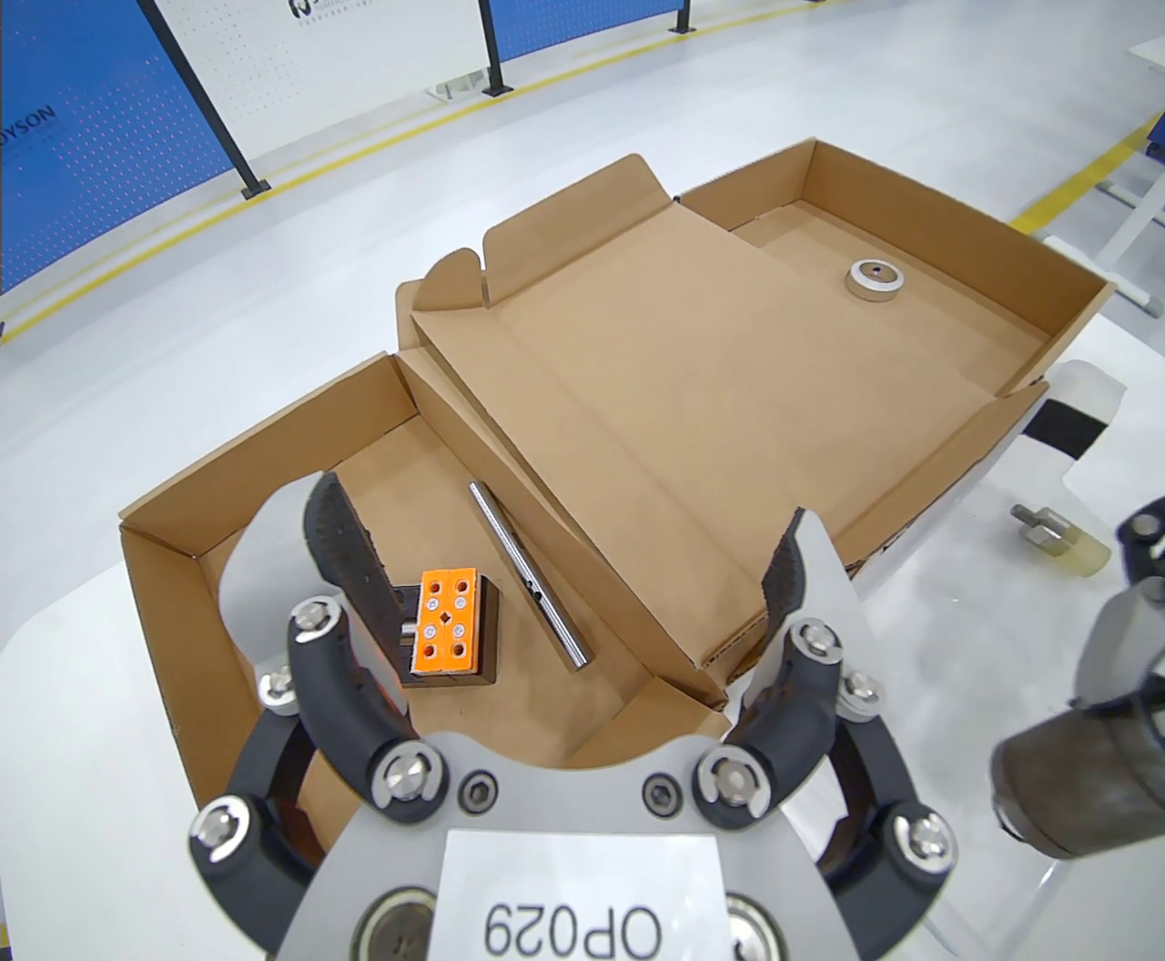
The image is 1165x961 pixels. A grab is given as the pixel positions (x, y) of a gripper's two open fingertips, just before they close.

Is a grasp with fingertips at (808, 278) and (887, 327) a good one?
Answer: No

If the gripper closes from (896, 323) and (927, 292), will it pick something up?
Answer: No

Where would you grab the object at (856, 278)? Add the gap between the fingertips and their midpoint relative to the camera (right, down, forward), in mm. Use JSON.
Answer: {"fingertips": [[836, 273], [907, 298]], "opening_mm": 70, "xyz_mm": [299, -198, 411]}

